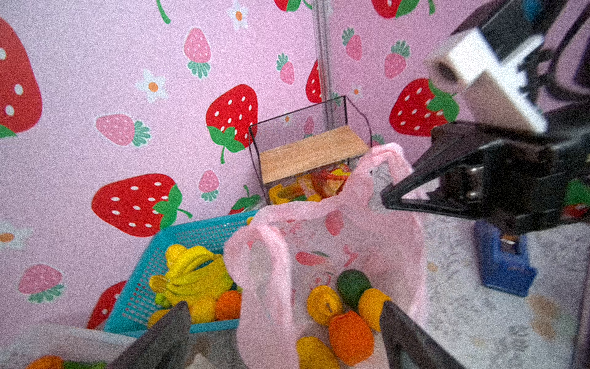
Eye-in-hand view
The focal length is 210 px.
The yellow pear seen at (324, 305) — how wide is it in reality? 2.6 in
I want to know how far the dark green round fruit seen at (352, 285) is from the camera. 15.8 in
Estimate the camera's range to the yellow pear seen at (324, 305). 14.9 in
